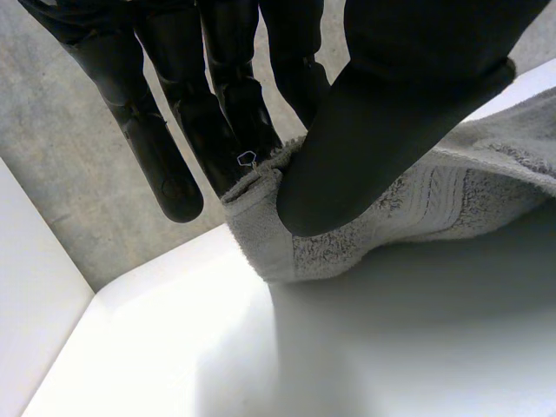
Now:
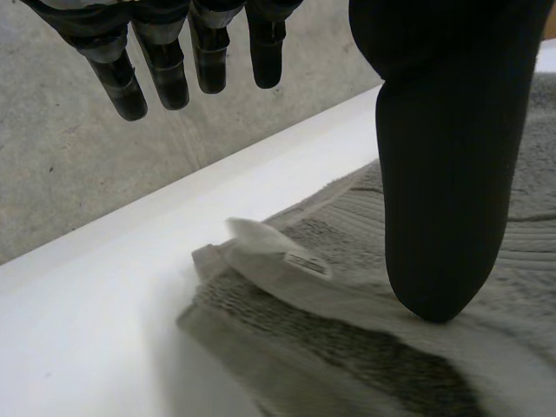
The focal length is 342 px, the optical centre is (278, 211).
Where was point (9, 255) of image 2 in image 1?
[214, 223]
